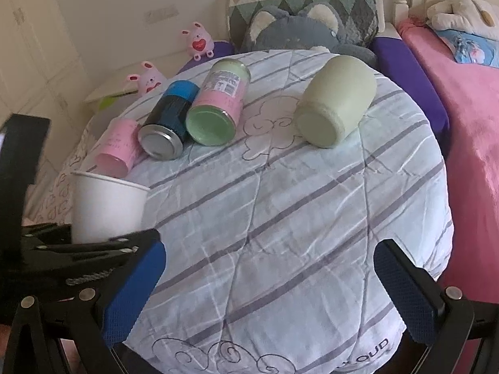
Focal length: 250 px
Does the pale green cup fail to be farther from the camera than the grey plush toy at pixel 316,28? yes
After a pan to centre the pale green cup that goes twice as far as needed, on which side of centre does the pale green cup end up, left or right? left
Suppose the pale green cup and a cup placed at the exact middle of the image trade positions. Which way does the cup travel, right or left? right
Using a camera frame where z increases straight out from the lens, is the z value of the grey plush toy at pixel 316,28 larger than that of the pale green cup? yes
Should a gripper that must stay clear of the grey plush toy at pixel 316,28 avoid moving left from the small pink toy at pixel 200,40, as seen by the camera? no
